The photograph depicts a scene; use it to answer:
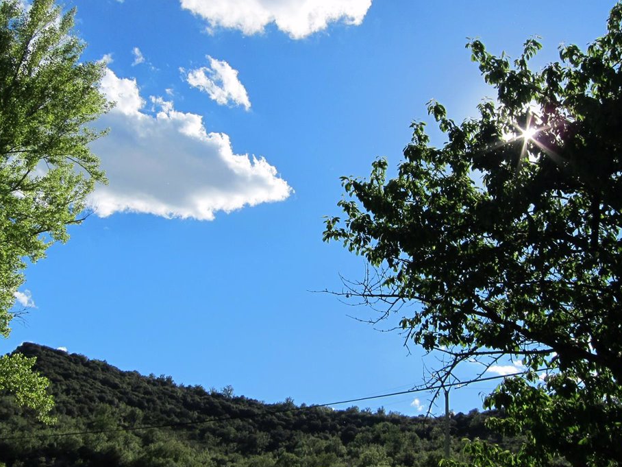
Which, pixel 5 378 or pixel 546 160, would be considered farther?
pixel 5 378

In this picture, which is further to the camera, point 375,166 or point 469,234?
point 375,166

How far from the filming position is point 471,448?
22.5ft

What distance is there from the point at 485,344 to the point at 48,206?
10987mm

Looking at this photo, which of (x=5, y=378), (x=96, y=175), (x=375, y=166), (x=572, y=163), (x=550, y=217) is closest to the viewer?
(x=572, y=163)

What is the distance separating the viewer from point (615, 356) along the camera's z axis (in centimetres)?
495

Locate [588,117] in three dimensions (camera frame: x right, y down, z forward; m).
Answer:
(2.70, -1.14, 4.85)

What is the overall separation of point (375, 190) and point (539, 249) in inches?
95.1

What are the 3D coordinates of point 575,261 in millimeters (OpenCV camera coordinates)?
(3192, 327, 6092)

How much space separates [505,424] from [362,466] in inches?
2625

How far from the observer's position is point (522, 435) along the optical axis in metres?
7.45

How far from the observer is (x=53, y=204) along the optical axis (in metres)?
12.2

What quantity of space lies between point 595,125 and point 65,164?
1246cm

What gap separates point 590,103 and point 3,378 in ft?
41.3

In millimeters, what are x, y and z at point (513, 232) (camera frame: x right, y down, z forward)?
(2486, -21, 6132)

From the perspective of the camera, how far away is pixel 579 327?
5.63 meters

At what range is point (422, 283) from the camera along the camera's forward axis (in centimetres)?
647

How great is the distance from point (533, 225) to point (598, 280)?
1.08 m

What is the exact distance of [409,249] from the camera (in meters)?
6.29

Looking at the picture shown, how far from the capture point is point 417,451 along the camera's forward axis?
69259 millimetres

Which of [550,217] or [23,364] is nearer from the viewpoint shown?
[550,217]

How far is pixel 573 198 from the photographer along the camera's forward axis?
6217 mm

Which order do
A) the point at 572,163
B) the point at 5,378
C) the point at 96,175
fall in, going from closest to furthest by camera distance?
the point at 572,163 → the point at 5,378 → the point at 96,175
